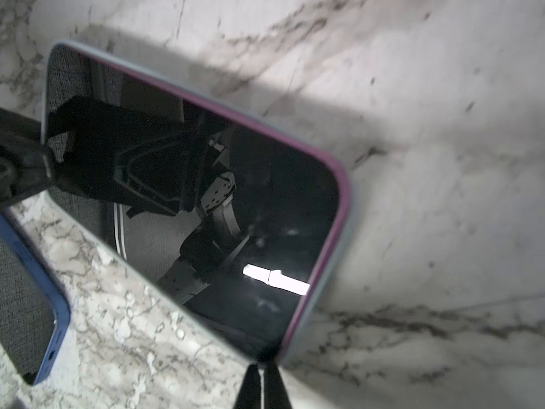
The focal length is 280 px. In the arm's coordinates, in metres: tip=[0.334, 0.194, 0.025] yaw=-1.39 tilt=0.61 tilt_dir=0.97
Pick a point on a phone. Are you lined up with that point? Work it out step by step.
Phone: pixel (217, 203)
Spot straight below the gripper: (273, 363)
Gap right in the picture ≈ -0.017 m
Gap up in the picture ≈ 0.057 m
Picture right, in the arm's axes = (cos(yaw), sin(yaw)) = (cos(-1.39), sin(-1.39)) = (0.180, -0.984)
Picture up, in the arm's axes = (-sin(yaw), cos(yaw)) = (0.984, 0.180)
Move = gap right · picture right + gap up · picture up = -0.017 · (0.180, -0.984) + 0.057 · (0.984, 0.180) = (0.053, 0.027) m
New position = tip + move = (0.334, 0.194) + (0.053, 0.027) = (0.387, 0.221) m
Length of the move = √(0.053² + 0.027²) = 0.059 m
Lined up (within 0.02 m)? 0.059 ≥ 0.02, so no
